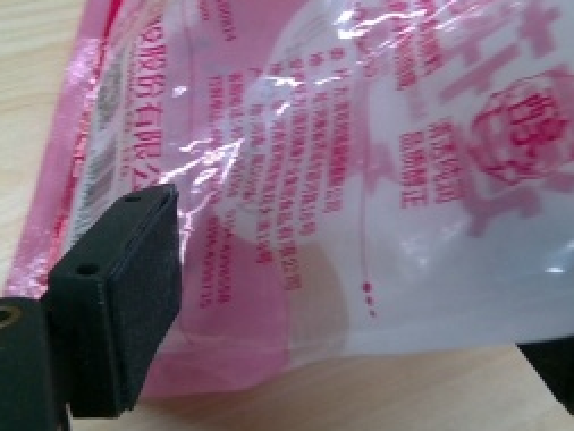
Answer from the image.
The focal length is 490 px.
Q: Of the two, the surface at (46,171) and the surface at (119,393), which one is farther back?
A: the surface at (46,171)
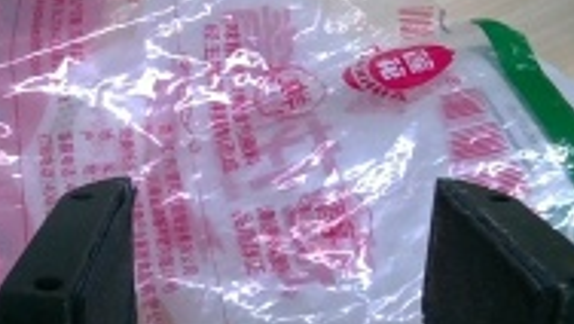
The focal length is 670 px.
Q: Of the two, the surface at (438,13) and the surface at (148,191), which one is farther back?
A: the surface at (438,13)
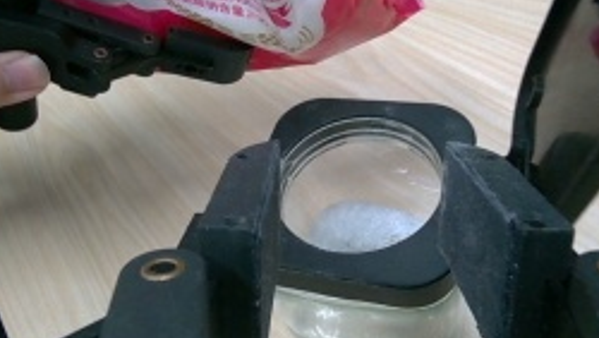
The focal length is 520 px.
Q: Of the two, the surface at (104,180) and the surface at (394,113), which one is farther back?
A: the surface at (104,180)
